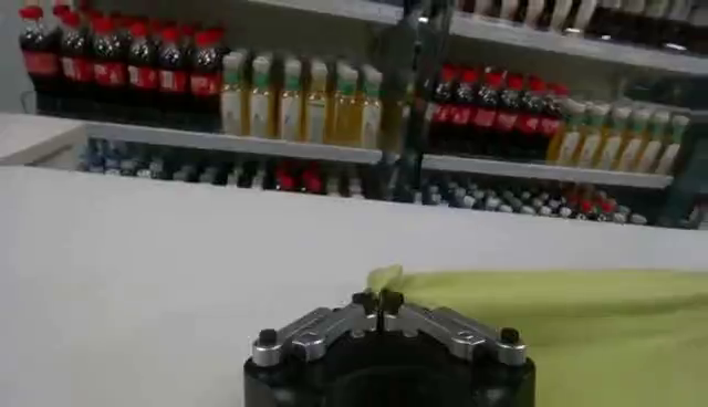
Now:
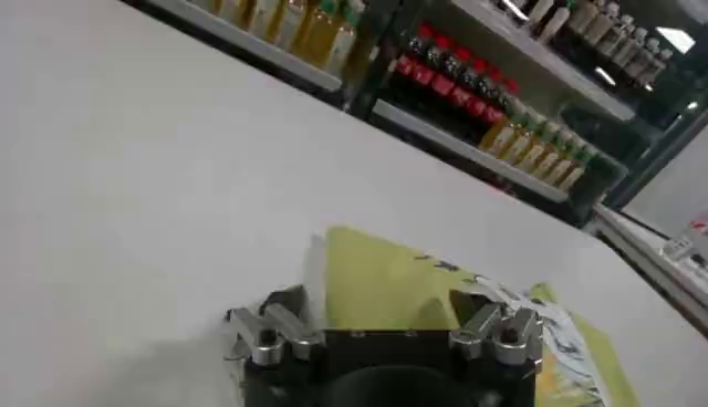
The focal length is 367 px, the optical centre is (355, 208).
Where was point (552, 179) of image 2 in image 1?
[644, 166]
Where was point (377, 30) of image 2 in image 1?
[401, 91]
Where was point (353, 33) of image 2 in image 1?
[378, 103]
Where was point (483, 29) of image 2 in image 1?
[505, 44]
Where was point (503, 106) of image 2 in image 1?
[558, 112]
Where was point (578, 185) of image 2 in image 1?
[678, 163]
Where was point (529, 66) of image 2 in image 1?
[567, 60]
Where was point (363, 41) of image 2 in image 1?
[391, 106]
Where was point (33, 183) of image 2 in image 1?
out of view
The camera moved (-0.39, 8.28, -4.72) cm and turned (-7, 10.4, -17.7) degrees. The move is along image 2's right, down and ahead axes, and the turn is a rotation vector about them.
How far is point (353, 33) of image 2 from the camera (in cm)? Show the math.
Same point in image 1: (378, 103)
Lens distortion: small
Without the rotation = (378, 103) rotated by (7, -10.4, 17.7) degrees = (351, 56)
Parallax in y = 56 − 33 = 23 px
Pixels from centre = 56 − 208 = -152 px
Depth = (focal length × move down − pixels from centre × move ahead) / parallax = (367 × 8.28 − (-152) × (-4.72)) / 23 = (3038.76 − 717.44) / 23 = 2321.32 / 23 = 100.9 cm
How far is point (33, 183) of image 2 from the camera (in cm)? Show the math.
Same point in image 1: out of view, so can't triangulate
Estimated depth ≈ 19.1 cm
